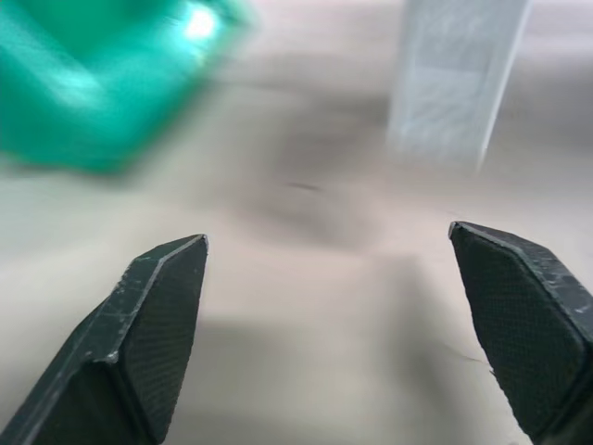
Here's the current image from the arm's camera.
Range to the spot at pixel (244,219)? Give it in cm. ~12.0cm
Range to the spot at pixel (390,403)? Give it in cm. ~8.2cm
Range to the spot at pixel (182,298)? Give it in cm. ~8.1cm
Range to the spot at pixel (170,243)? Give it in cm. ~9.0cm
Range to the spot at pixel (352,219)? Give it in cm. ~11.7cm
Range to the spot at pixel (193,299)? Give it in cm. ~8.7cm
